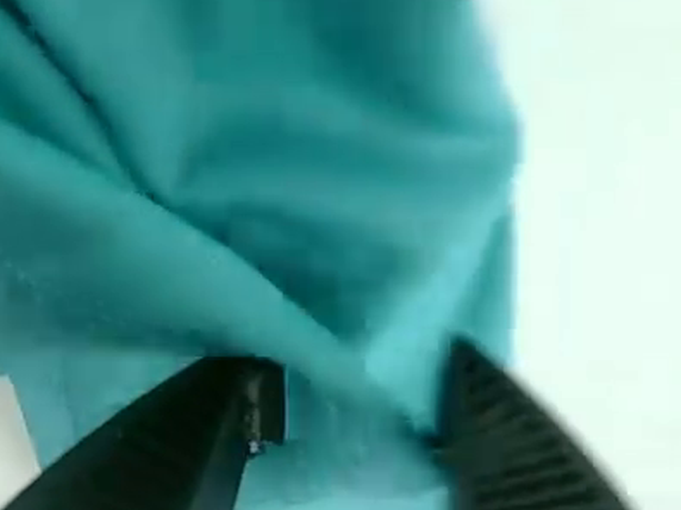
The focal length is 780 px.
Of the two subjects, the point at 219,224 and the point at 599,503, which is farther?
the point at 219,224

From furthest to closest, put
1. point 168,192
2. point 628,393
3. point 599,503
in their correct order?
1. point 628,393
2. point 168,192
3. point 599,503

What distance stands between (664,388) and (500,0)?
0.321 ft

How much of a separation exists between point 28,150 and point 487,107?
0.087 meters

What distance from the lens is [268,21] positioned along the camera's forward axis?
14.8 centimetres

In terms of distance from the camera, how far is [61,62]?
0.460 feet

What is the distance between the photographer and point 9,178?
5.32 inches

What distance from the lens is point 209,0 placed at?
0.476 feet

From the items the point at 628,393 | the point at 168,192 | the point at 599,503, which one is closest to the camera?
the point at 599,503

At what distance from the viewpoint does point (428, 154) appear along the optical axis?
15.2 cm

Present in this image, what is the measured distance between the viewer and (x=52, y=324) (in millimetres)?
149

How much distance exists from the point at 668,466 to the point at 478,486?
0.116m

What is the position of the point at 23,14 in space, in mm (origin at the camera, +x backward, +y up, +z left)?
(-139, 43, 57)

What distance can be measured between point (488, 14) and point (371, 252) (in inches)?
2.11

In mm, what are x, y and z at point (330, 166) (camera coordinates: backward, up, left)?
(-149, 17, 2)

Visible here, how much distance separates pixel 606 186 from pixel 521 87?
2.9 cm

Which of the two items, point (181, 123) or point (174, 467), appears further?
point (181, 123)

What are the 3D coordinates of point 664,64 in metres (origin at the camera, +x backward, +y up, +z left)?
(-0.162, 0.039, -0.067)

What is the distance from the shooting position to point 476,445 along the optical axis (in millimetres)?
105

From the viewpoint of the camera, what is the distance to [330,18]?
0.148 metres

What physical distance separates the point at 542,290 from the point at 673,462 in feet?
0.189

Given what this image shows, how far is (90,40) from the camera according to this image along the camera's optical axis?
0.139m

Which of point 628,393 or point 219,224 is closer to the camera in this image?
point 219,224
